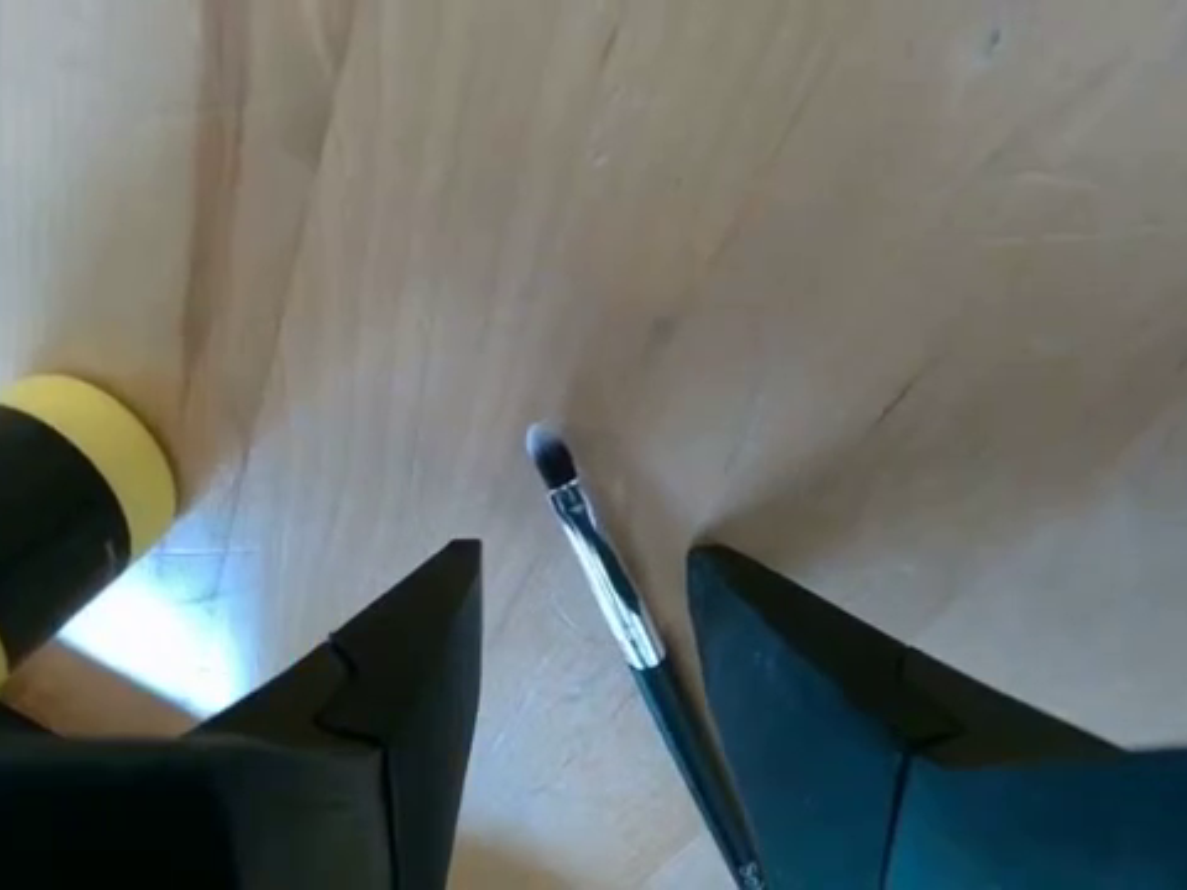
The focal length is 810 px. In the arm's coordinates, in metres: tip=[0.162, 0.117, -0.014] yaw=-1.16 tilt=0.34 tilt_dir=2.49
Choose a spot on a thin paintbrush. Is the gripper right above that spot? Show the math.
Thin paintbrush: at (614, 594)
Going straight down, the gripper lands at: (602, 570)
Offset right in the image ≈ 0.002 m
Offset up in the image ≈ -0.004 m
Image right, in the arm's axes = (cos(yaw), sin(yaw)) = (cos(-1.16), sin(-1.16)) = (0.399, -0.917)
Image up, in the arm's axes = (-sin(yaw), cos(yaw)) = (0.917, 0.399)
Move = offset right × image right + offset up × image up = 0.002 × (0.399, -0.917) + (-0.004) × (0.917, 0.399) = (-0.003, -0.003) m
New position = tip + move = (0.162, 0.117) + (-0.003, -0.003) = (0.159, 0.114) m
Distance to move = √((-0.003)² + (-0.003)²) = 0.004 m
Lined up (within 0.02 m)? 0.004 < 0.02, so yes
